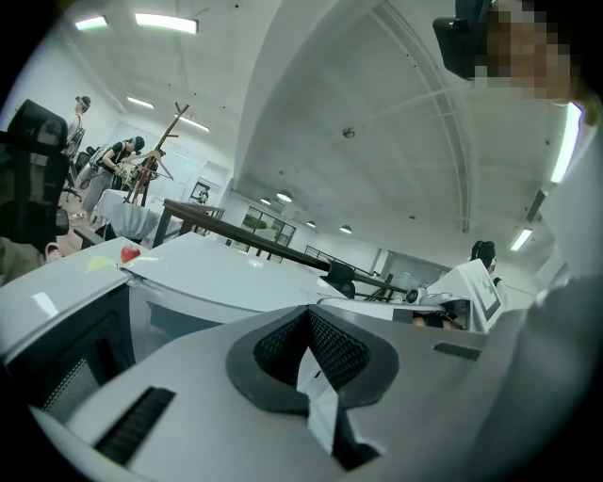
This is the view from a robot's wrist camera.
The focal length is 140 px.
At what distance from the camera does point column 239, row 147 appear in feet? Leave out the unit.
5.5
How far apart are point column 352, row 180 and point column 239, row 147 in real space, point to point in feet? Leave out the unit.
6.6
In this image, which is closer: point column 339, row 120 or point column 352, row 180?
point column 339, row 120
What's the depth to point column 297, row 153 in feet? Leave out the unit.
7.6
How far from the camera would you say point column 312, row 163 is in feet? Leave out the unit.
8.0
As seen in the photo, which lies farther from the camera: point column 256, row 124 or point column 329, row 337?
point column 256, row 124
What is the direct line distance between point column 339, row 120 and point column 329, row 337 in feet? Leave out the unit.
7.1
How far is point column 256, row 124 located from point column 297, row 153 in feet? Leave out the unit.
4.0
